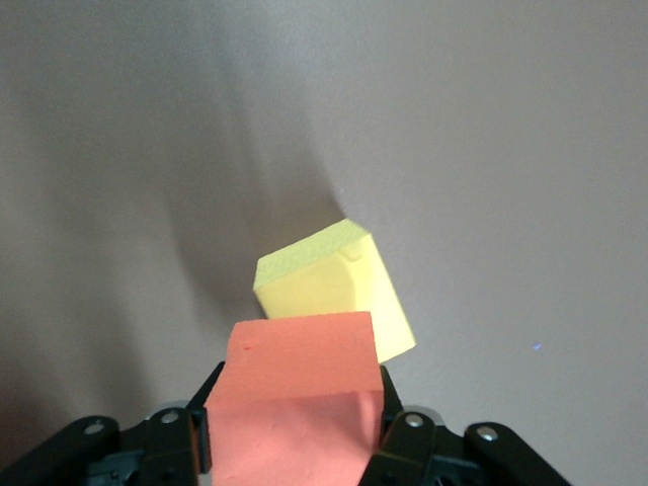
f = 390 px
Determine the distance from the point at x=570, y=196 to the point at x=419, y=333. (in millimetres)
133 mm.
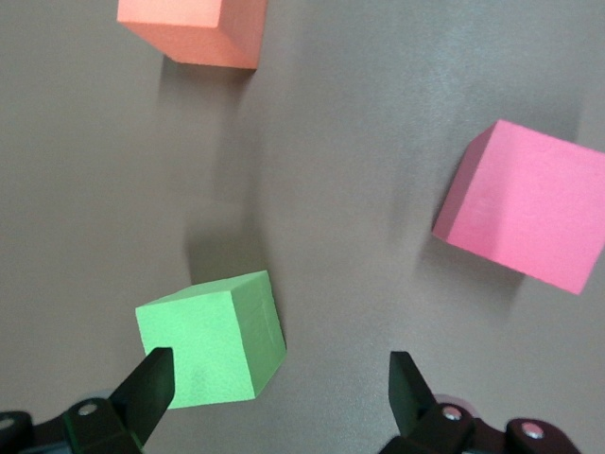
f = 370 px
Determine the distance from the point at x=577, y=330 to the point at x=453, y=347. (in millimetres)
70 mm.
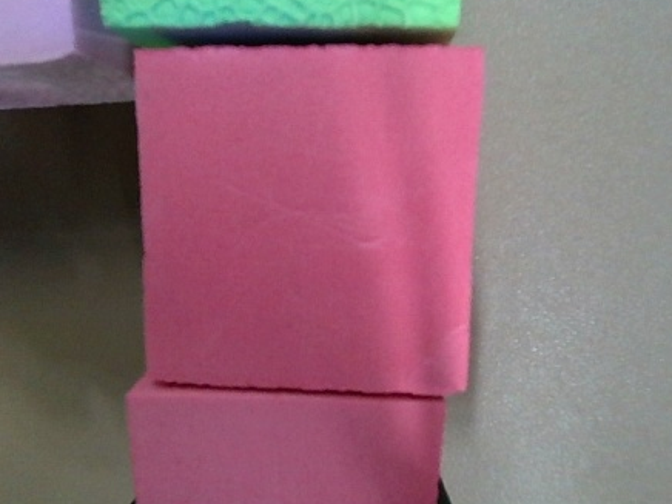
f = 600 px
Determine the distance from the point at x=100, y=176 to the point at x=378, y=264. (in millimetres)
98 mm.
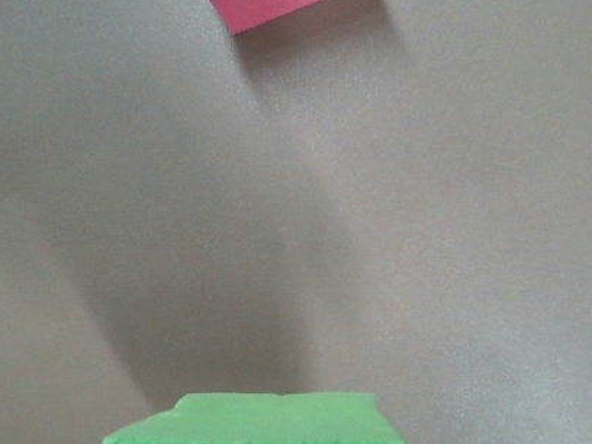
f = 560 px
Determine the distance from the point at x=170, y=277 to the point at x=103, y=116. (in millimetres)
70 mm.
